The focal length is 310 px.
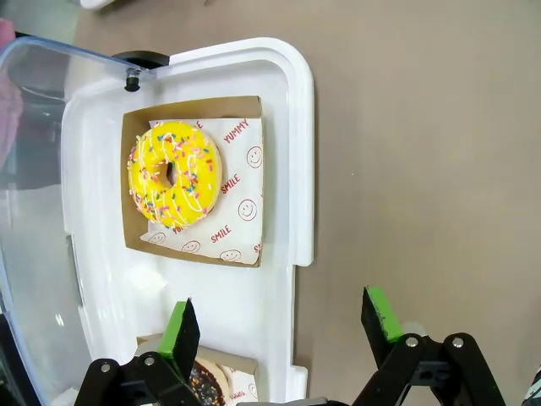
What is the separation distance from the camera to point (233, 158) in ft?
0.853

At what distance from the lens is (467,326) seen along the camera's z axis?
215mm

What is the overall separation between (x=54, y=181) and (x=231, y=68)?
0.269 meters

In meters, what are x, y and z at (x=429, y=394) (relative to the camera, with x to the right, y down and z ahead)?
(0.157, 0.183, 0.231)

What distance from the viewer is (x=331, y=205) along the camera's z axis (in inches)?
9.57

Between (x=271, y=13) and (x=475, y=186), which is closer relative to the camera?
(x=475, y=186)

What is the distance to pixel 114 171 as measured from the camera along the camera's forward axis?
31.0cm

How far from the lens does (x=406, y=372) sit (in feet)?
0.251

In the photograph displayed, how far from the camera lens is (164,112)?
25.5 cm

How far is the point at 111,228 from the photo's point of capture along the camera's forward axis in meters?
0.323

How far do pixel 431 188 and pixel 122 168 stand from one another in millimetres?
270

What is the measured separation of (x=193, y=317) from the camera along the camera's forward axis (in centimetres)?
13.4

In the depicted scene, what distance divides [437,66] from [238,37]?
175 mm

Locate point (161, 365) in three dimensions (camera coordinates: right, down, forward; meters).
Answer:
(-0.036, 0.053, 0.089)

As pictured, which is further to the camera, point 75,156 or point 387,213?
point 75,156

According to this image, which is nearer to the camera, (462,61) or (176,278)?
(462,61)

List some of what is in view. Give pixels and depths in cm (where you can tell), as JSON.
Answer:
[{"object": "chocolate donut", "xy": [210, 387], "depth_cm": 26.6}, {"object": "yellow sprinkled donut", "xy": [174, 177]}]

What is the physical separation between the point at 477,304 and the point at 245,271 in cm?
20.9
